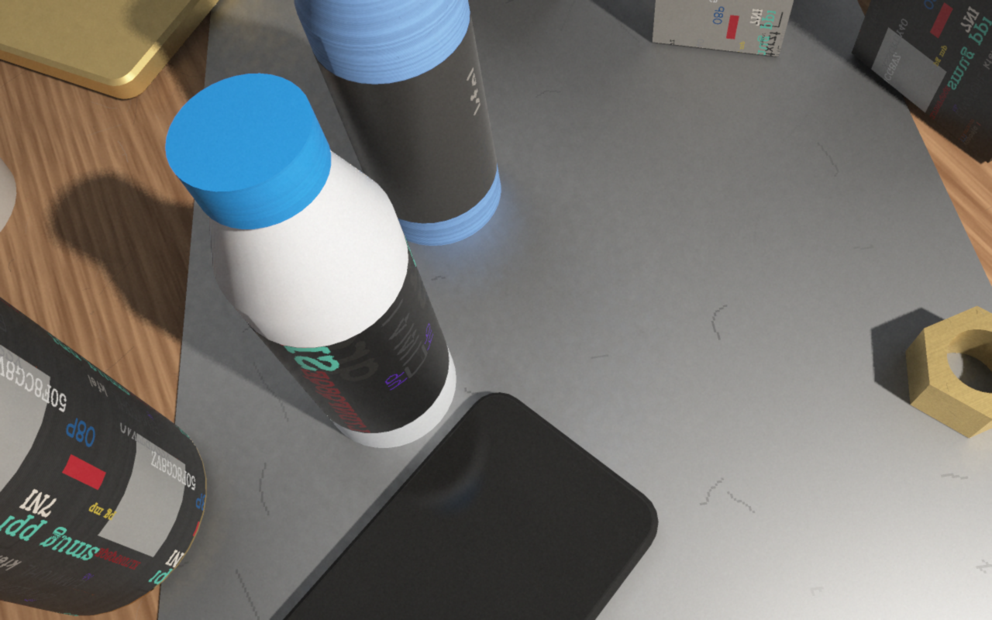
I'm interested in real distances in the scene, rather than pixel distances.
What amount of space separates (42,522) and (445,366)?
4.56 inches

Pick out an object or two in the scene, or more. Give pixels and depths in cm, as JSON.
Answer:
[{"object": "bottle", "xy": [314, 259], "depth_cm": 17.3}]

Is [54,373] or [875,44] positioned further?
[875,44]

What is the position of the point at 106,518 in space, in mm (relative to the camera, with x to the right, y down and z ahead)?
(-102, 55, 210)

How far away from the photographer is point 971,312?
24.5 cm

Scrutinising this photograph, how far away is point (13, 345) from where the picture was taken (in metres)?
0.18

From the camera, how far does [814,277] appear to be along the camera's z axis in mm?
275

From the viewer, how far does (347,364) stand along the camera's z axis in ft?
0.67

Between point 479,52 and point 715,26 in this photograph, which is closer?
point 715,26

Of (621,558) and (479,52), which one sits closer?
(621,558)

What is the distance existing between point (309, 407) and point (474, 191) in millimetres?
94

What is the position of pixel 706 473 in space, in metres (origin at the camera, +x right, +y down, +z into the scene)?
(0.065, 0.051, 0.248)

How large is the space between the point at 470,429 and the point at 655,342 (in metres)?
0.07

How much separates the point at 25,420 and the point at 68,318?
0.14 meters

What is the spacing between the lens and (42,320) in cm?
30.5

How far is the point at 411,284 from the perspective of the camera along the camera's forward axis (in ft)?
0.68

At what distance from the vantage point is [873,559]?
0.758 feet

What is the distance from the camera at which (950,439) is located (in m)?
0.24
